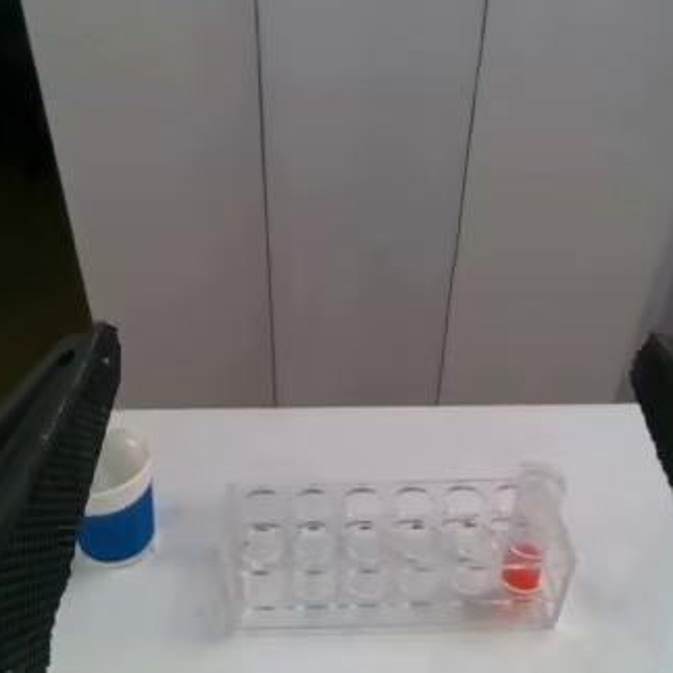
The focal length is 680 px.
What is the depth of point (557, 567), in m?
0.444
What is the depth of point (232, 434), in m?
0.652
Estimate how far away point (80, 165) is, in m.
1.105
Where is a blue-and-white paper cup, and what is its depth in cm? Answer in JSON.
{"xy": [113, 538], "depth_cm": 50.2}
